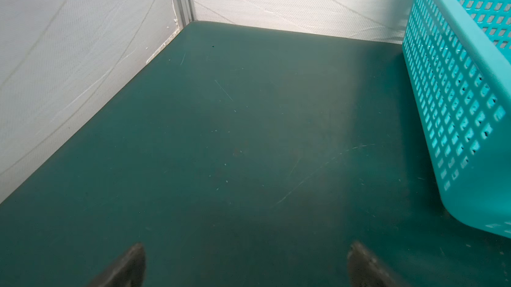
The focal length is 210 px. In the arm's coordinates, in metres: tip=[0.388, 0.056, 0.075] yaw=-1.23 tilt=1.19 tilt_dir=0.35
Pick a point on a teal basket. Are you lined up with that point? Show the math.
Teal basket: at (472, 45)
Spot straight below the gripper: (245, 283)
Error right in the image: about 0.140 m
Error up in the image: about 0.095 m
Image right, in the arm's axes = (cos(yaw), sin(yaw)) = (cos(-1.23), sin(-1.23)) = (0.334, -0.942)
Image up, in the arm's axes = (-sin(yaw), cos(yaw)) = (0.942, 0.334)
Move = error right * image right + error up * image up = 0.140 * (0.334, -0.942) + 0.095 * (0.942, 0.334) = (0.136, -0.100) m
Goal = tip + move = (0.388, 0.056) + (0.136, -0.100) = (0.524, -0.044) m
Length of the move = sqrt(0.136^2 + (-0.100)^2) = 0.169 m
Lined up (within 0.02 m)? 0.169 >= 0.02, so no
